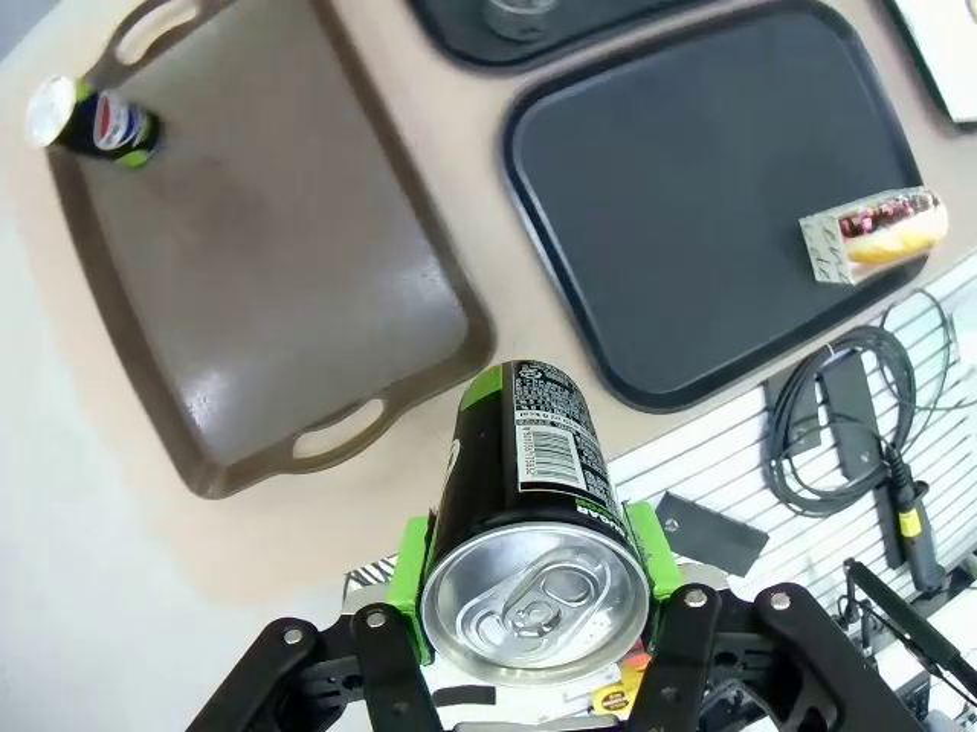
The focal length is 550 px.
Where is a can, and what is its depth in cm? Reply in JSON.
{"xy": [535, 595], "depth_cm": 12.5}
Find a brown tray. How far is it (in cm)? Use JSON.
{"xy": [280, 285], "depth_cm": 39.5}
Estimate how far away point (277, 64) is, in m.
0.359
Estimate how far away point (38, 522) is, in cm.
46.0
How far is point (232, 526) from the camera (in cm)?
44.4
